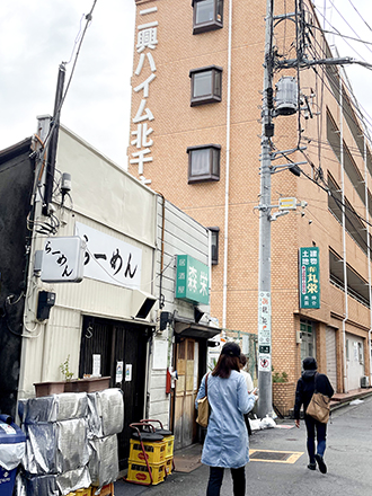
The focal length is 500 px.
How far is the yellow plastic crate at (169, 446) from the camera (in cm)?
818.0
